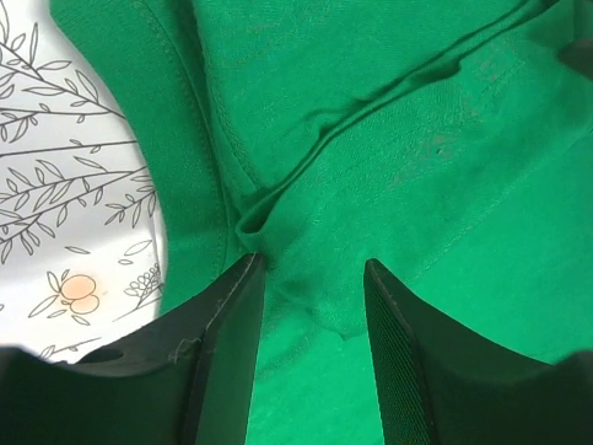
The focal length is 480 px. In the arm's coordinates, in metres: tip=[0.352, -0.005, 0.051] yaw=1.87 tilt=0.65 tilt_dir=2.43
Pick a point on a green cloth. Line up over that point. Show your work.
Green cloth: pixel (339, 81)
Spot straight below the gripper: (286, 243)
Error right in the image ≈ 0.026 m
Error up in the image ≈ 0.048 m
Image right, in the arm's axes = (cos(yaw), sin(yaw)) = (cos(1.87), sin(1.87)) = (-0.295, 0.956)
Image up, in the arm's axes = (-sin(yaw), cos(yaw)) = (-0.956, -0.295)
Move = error right × image right + error up × image up = 0.026 × (-0.295, 0.956) + 0.048 × (-0.956, -0.295) = (-0.054, 0.011) m
Goal = tip + move = (0.352, -0.005) + (-0.054, 0.011) = (0.298, 0.006) m
Length of the move = √((-0.054)² + 0.011²) = 0.055 m
Lined up already (within 0.02 m)? 0.055 ≥ 0.02, so no
